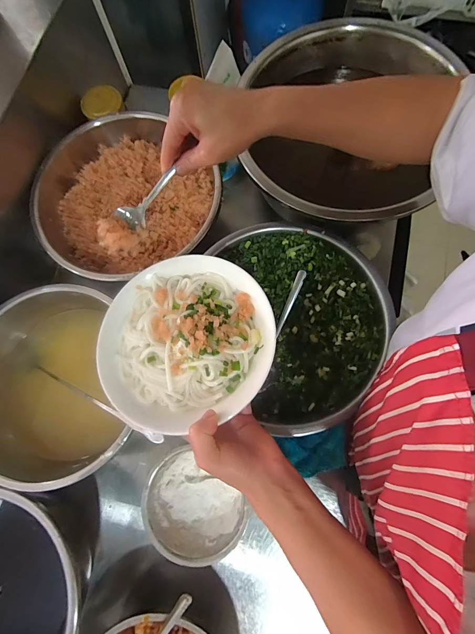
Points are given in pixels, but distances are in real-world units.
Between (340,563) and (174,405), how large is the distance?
206 mm

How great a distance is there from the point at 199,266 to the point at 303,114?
0.186 m

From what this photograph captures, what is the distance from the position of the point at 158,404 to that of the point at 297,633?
39.7 centimetres

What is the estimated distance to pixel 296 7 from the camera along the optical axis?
1.078 m

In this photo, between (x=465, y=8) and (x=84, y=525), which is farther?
(x=465, y=8)

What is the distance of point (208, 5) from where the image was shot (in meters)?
1.245

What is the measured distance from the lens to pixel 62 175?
544mm

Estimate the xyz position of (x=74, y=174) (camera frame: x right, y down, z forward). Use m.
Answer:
(-0.287, -0.252, 0.536)

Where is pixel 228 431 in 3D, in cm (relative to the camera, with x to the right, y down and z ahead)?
(-1.0, 12.8, 34.0)

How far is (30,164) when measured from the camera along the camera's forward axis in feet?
1.776

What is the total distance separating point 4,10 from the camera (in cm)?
46.0

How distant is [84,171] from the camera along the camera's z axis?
52.4 cm

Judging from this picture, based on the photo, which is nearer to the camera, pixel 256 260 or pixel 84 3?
pixel 256 260

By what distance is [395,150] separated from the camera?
0.312 metres

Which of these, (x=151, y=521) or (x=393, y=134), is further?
(x=151, y=521)

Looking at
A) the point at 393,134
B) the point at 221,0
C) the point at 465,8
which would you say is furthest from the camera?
the point at 221,0

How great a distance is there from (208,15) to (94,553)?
5.964ft

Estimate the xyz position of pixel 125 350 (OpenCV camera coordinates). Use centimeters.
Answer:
(-13.0, 4.0, 35.4)

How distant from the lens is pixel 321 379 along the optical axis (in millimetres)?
429

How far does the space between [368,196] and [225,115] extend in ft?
1.448

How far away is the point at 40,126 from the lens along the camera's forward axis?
1.746 feet

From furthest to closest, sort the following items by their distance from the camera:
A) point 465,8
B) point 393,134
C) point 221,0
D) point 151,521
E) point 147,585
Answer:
point 221,0
point 465,8
point 147,585
point 151,521
point 393,134

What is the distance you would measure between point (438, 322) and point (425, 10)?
1.236 metres
